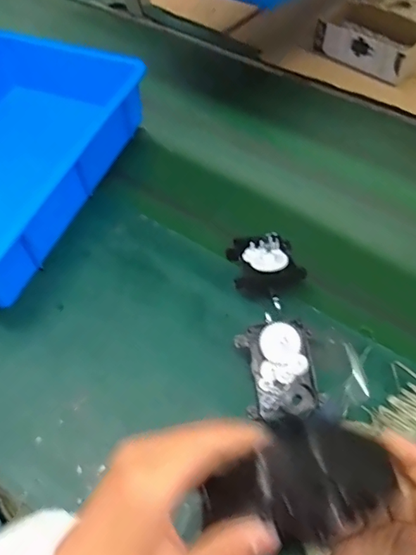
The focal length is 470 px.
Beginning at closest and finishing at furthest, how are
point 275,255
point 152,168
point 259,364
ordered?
point 259,364 → point 275,255 → point 152,168

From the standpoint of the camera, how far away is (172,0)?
0.959 meters

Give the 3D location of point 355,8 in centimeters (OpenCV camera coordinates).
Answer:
(26.8, -48.8, 85.4)

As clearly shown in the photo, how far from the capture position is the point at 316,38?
861 mm

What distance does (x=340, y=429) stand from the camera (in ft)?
0.897

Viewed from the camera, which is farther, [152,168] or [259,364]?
[152,168]

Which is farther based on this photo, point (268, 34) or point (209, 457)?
point (268, 34)

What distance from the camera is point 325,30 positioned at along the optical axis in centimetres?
84.1

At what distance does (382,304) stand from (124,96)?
0.510m

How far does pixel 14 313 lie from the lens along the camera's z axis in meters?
0.570

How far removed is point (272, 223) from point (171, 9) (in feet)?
1.711

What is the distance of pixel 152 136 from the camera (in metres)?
0.736

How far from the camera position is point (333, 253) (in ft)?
2.609

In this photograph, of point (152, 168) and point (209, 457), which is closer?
point (209, 457)

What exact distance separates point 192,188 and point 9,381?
15.68 inches

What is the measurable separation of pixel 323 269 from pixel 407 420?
14.83 inches

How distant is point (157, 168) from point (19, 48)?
26.0cm

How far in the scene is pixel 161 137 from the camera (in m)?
0.751

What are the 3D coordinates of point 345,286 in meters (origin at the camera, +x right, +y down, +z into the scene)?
(0.232, 0.016, 0.791)

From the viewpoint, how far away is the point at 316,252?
80.1cm

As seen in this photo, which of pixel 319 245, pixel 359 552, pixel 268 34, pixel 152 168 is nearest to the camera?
pixel 359 552

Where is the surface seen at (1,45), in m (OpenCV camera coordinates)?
(-0.299, -0.337, 0.687)

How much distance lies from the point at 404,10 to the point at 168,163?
0.549m
